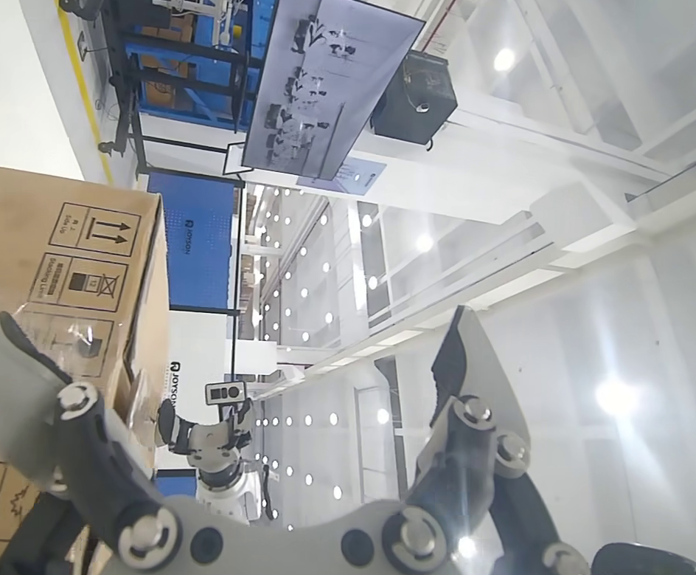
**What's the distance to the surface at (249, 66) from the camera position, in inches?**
86.0 inches

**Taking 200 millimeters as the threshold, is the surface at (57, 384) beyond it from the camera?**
No

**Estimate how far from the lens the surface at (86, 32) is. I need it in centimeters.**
174.5 centimeters

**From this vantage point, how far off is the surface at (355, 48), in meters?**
2.064 meters

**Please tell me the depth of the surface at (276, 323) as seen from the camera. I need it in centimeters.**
677.8 centimeters

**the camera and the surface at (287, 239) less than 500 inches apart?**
Yes

